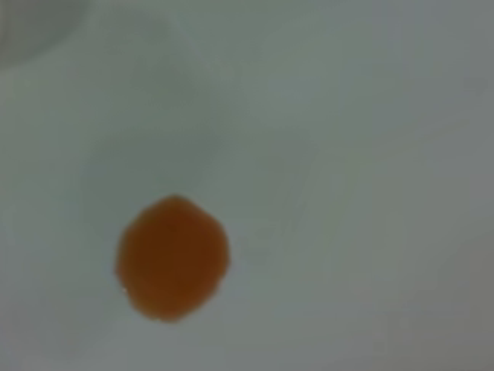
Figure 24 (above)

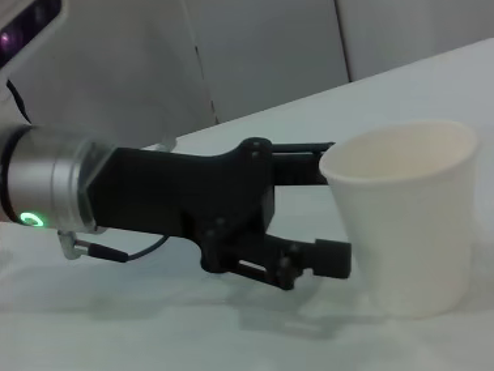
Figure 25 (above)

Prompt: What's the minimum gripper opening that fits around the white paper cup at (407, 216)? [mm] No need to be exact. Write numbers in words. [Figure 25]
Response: Sixty-three millimetres

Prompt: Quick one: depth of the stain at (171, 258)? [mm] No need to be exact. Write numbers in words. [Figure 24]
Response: Two hundred sixty-two millimetres

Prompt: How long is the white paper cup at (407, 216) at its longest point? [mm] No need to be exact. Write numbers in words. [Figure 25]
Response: Ninety-eight millimetres

